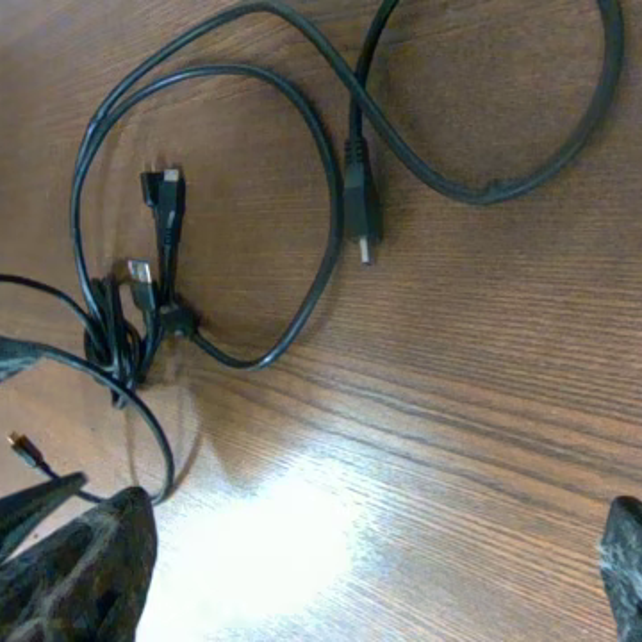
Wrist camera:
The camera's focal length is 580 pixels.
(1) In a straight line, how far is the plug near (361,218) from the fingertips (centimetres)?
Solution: 16.5
